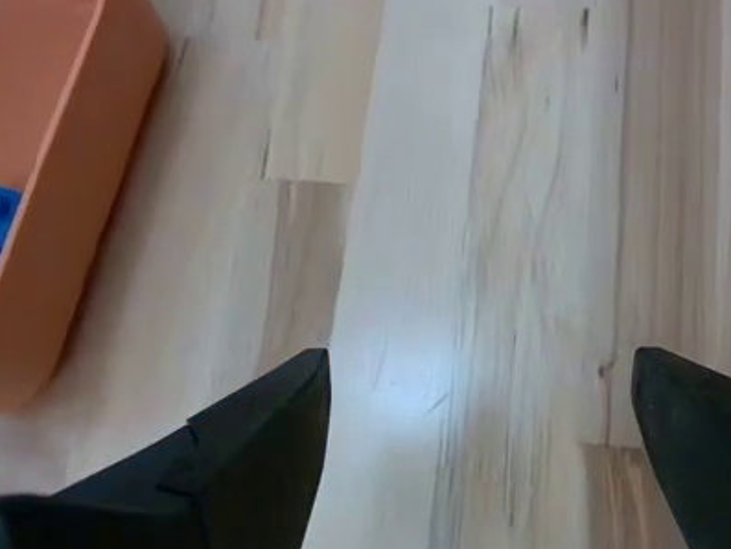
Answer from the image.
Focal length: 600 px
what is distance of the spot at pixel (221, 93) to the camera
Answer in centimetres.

Approximately 25.4 centimetres.

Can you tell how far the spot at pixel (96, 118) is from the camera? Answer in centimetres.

Approximately 22.3 centimetres.

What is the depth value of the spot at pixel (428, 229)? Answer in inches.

Approximately 8.6 inches.

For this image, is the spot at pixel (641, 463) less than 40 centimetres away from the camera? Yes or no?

Yes.

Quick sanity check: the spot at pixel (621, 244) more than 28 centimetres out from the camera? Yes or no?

No.

